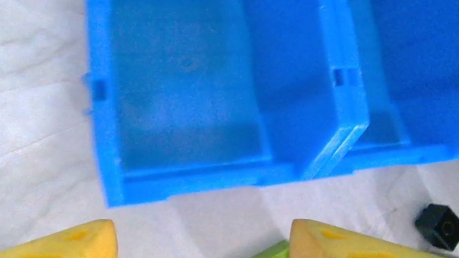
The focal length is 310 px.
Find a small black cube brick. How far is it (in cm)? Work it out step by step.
Position in the image: (437, 222)
Opposite edges: (427, 240), (454, 213)
Span in pixels = sqrt((454 - 427)**2 + (240 - 213)**2) = 38 px
Real span ~ 3.7 cm
Distance = focal length * real span / span in pixels = 310 * 3.7 / 38 = 30.2 cm
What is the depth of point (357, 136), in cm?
20.1
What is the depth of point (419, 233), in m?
0.320
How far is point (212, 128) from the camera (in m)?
0.283
